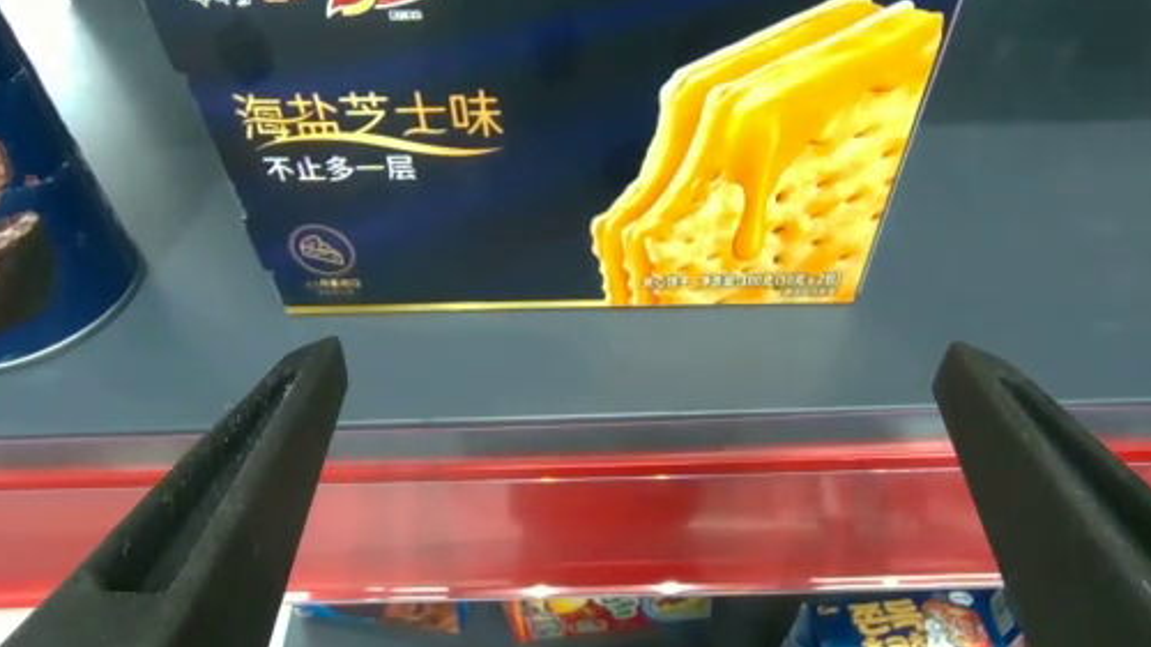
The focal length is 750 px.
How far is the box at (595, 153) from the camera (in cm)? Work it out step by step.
True size ≈ 15.6 cm
Edge pixels: (219, 153), (908, 153)
Apparent size = 908 − 219 = 689 px
Distance = focal length × true size ÷ apparent size = 750 × 15.6 ÷ 689 = 17.0 cm
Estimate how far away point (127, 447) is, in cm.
17.9
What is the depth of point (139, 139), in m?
0.262
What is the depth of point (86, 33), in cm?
30.9
